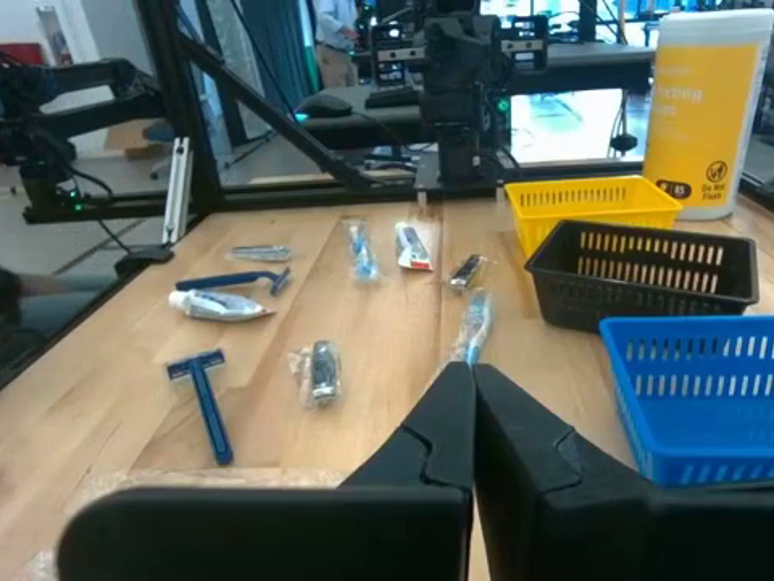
Query: From the point of view of a person staring straight into this camera, is the black bin at (x=595, y=257) toward their right or left?
Result: left
Query: If the gripper is at the image centre, which way, right or left, must it move in the image to reach the black bin at (x=595, y=257)?
Result: right
